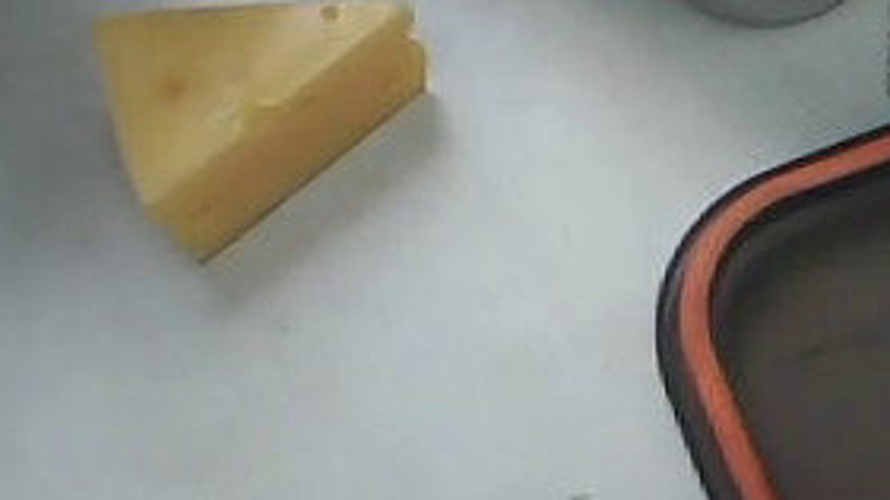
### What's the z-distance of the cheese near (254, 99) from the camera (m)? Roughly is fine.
0.33 m

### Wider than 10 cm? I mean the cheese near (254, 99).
No

